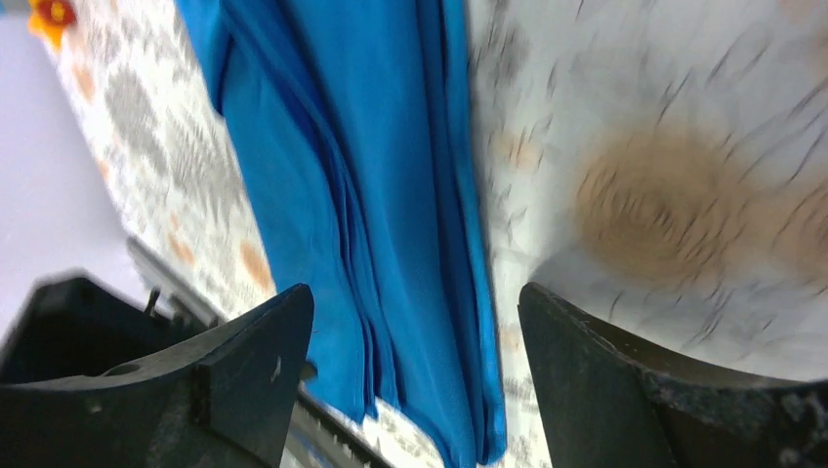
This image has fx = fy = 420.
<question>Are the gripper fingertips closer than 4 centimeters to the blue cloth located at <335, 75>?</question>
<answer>no</answer>
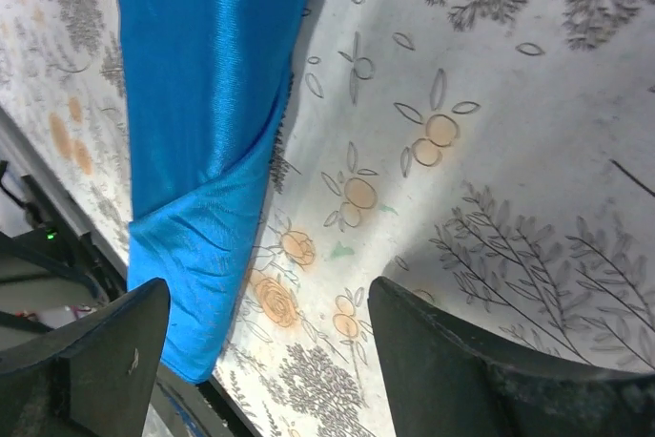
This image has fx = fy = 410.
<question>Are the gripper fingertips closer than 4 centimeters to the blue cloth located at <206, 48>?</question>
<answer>no</answer>
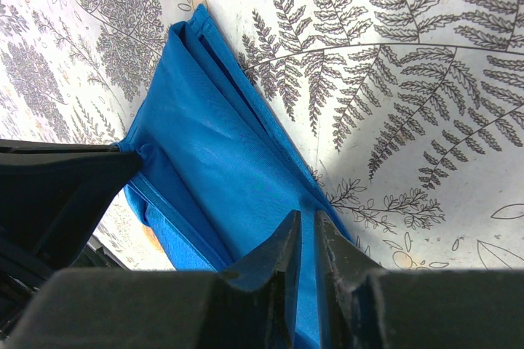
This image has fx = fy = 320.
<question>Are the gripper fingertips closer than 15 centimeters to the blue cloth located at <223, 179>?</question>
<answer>yes</answer>
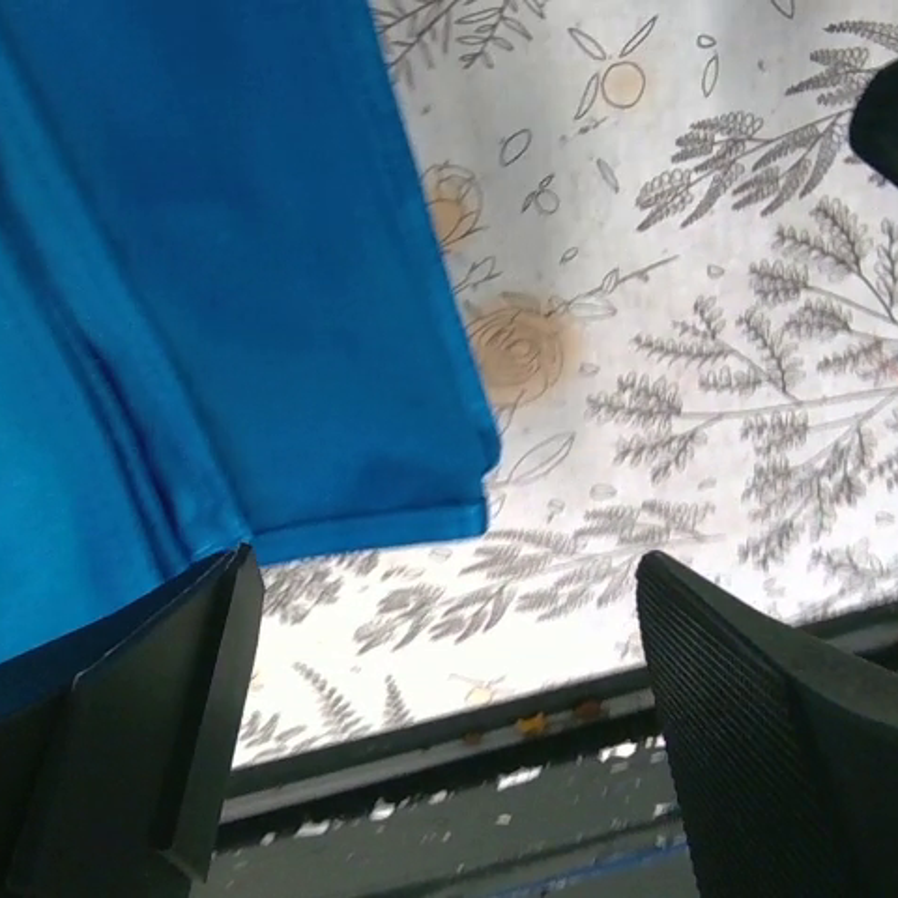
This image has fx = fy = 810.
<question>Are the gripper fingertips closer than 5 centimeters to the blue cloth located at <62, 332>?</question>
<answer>no</answer>
